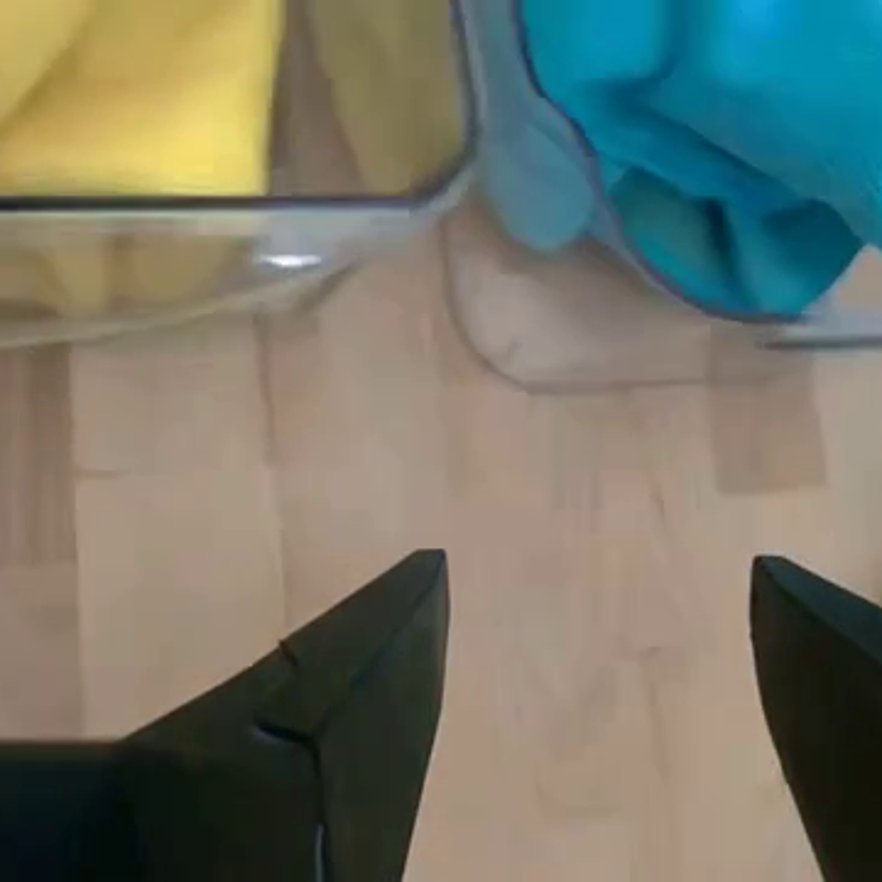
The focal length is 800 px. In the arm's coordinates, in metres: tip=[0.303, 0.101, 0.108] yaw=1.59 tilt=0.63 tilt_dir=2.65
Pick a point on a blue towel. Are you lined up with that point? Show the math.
Blue towel: pixel (790, 148)
Spot straight below the gripper: (426, 584)
Error right in the image ~ 0.066 m
Error up in the image ~ 0.099 m
Image right, in the arm's axes = (cos(yaw), sin(yaw)) = (cos(1.59), sin(1.59)) = (-0.019, 1.000)
Image up, in the arm's axes = (-sin(yaw), cos(yaw)) = (-1.000, -0.019)
Move = error right * image right + error up * image up = 0.066 * (-0.019, 1.000) + 0.099 * (-1.000, -0.019) = (-0.100, 0.064) m
Goal = tip + move = (0.303, 0.101) + (-0.100, 0.064) = (0.203, 0.165) m
Length of the move = sqrt((-0.100)**2 + 0.064**2) = 0.119 m
Lined up (within 0.02 m)? 0.119 >= 0.02, so no
